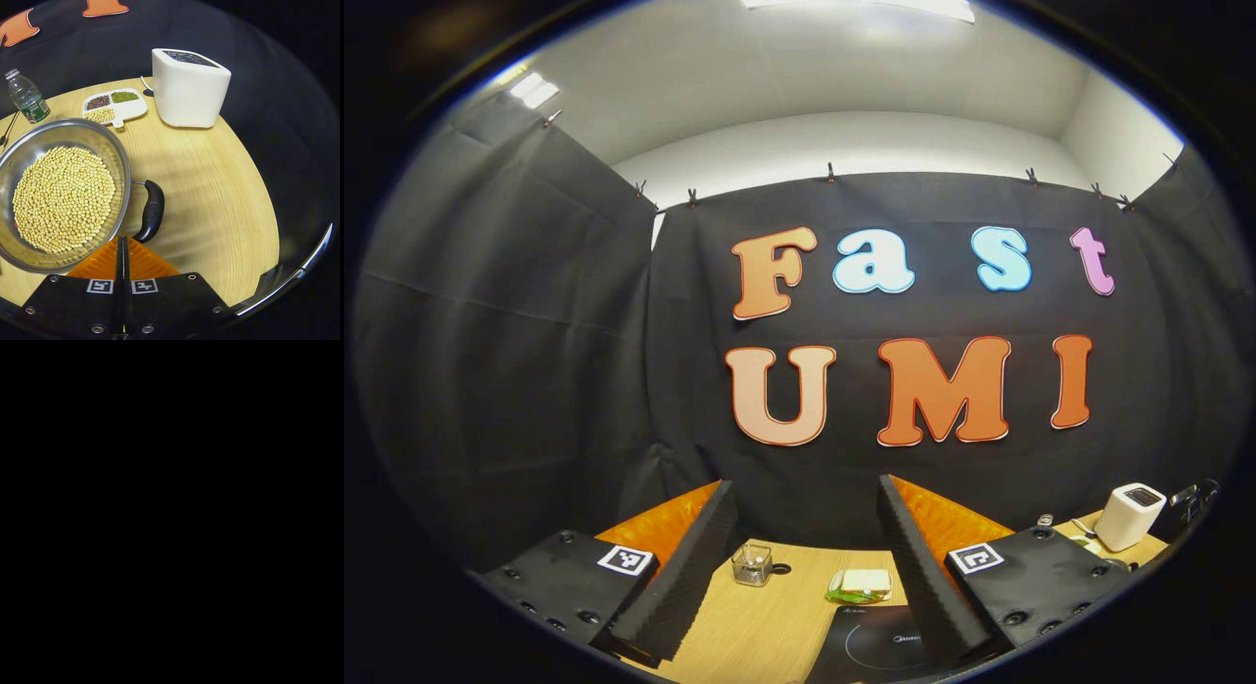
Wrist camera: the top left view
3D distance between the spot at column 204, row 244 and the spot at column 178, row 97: 0.261m
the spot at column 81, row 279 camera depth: 0.051m
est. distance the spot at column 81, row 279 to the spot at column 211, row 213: 0.199m
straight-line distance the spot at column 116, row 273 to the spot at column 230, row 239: 0.187m
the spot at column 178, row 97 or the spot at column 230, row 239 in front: The spot at column 230, row 239
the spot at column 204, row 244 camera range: 0.191m
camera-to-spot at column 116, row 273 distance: 0.071m
